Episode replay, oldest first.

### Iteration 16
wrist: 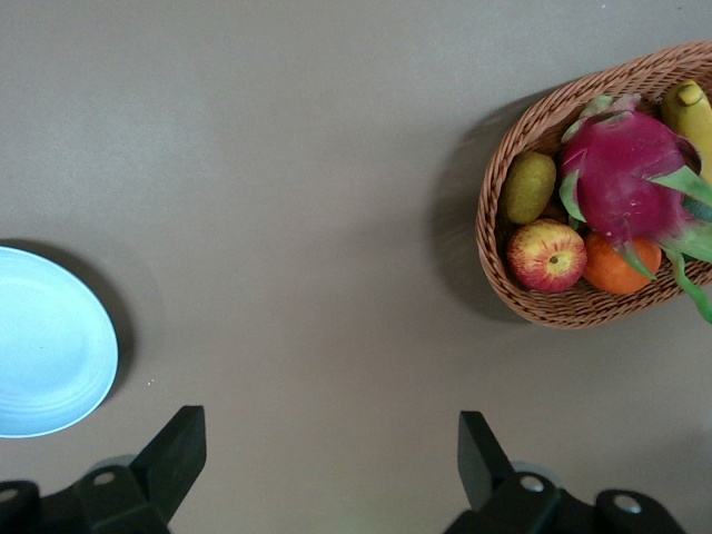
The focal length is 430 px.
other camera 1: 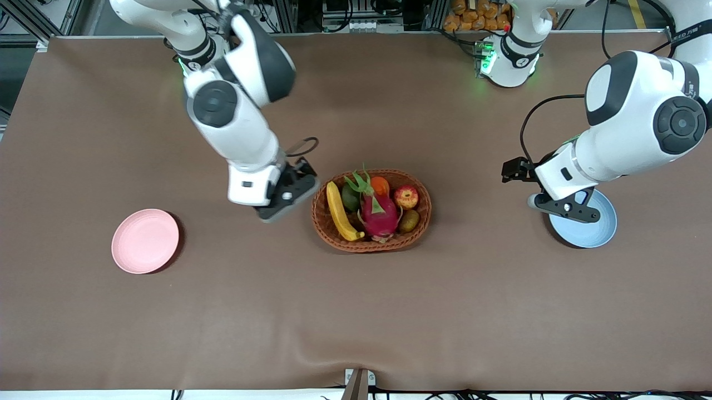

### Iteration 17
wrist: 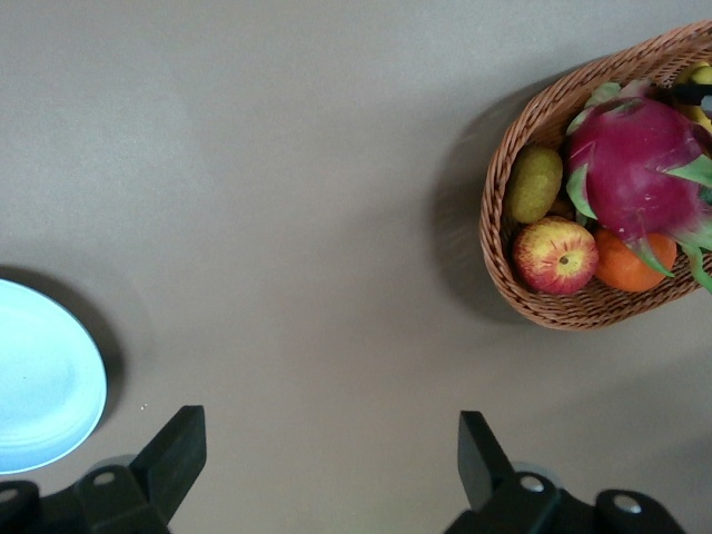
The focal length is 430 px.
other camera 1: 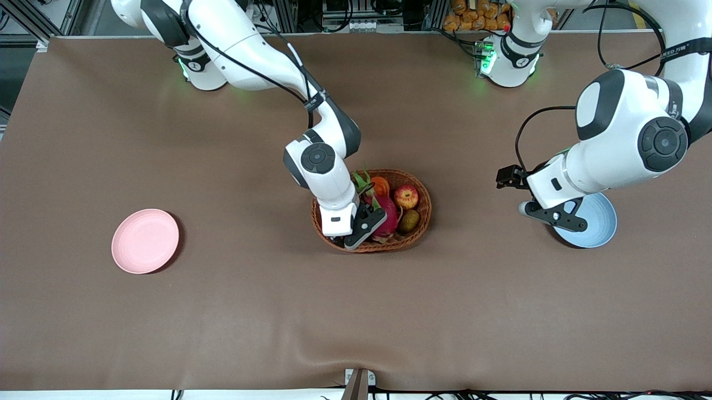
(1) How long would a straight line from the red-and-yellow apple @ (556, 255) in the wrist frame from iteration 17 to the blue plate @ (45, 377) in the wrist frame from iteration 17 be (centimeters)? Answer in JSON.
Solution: {"value_cm": 48.7}
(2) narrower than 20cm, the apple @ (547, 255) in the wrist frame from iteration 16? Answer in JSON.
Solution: {"value": true}
